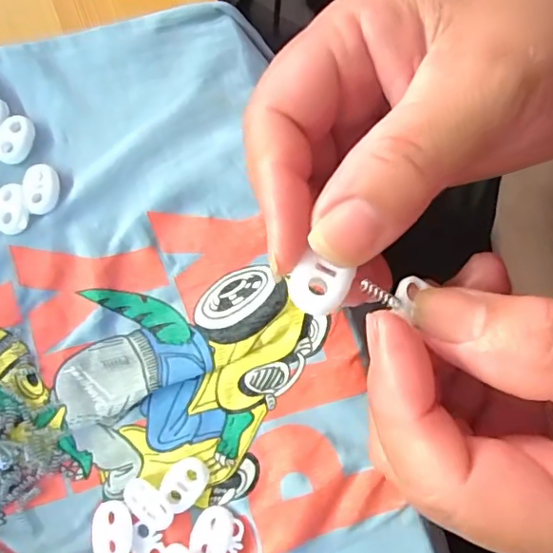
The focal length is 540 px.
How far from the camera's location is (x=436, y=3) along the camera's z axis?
0.448 feet

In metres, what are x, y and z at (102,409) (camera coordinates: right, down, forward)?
(-0.072, 0.054, 0.222)

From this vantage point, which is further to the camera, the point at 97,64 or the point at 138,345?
the point at 97,64

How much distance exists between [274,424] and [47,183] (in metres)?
0.14

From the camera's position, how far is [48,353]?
0.23 meters

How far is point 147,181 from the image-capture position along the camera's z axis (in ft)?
0.78

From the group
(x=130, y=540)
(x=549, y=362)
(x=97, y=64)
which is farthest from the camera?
(x=97, y=64)

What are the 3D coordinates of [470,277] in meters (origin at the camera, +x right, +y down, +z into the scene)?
(0.054, 0.000, 0.149)

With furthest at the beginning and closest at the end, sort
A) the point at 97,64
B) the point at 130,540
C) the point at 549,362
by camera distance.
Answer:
the point at 97,64 > the point at 130,540 > the point at 549,362

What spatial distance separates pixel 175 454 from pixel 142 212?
10.3 cm

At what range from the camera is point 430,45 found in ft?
0.44

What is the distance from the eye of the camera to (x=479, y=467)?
11.3 centimetres

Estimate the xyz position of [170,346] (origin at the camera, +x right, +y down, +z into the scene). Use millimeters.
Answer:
(-44, 29, 226)

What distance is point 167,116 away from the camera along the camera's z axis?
0.795 ft

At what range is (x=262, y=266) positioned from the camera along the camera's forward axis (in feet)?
0.76

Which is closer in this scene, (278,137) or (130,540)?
(278,137)

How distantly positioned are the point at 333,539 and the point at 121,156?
0.18 metres

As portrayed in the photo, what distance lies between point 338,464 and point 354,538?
0.03 meters

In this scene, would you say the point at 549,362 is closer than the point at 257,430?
Yes

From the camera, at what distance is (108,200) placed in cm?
23.7

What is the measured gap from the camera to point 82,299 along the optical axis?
0.762 feet

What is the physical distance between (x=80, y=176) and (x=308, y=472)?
0.16m

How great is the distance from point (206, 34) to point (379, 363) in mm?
192
